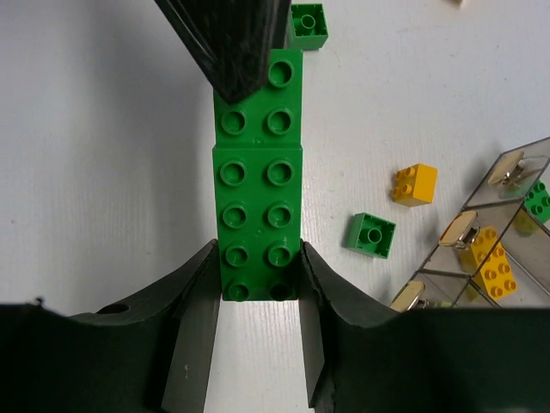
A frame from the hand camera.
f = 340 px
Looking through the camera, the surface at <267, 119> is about 0.116 m away.
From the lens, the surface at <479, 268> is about 0.250 m away.
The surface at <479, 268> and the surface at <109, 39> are 0.350 m apart.
